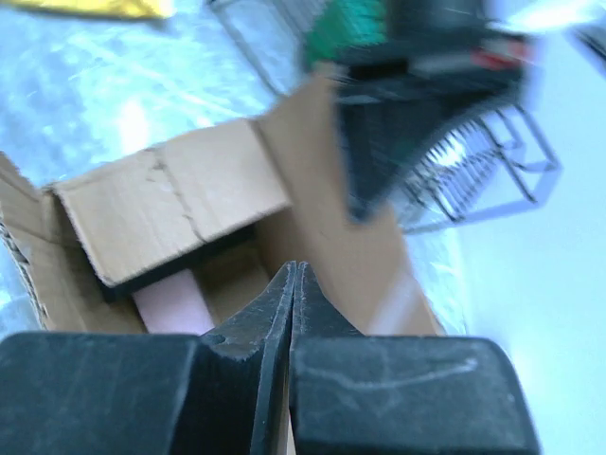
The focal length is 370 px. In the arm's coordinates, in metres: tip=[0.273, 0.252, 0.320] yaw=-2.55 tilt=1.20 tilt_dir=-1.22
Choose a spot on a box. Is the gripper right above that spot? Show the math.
Box: pixel (239, 198)
Going straight down, the gripper lands at: (164, 302)
Gap right in the picture ≈ 0.014 m
Gap up in the picture ≈ 0.067 m
Picture right, in the arm's axes = (cos(yaw), sin(yaw)) = (cos(-2.55), sin(-2.55)) = (-0.830, -0.558)
Picture up, in the arm's axes = (-sin(yaw), cos(yaw)) = (0.558, -0.830)
Move = gap right * picture right + gap up * picture up = 0.014 * (-0.830, -0.558) + 0.067 * (0.558, -0.830) = (0.026, -0.063) m
Target = tip + move = (0.273, 0.252) + (0.026, -0.063) = (0.299, 0.189) m
Distance to move = sqrt(0.026^2 + (-0.063)^2) = 0.068 m
Lined up (within 0.02 m)? 0.068 >= 0.02, so no
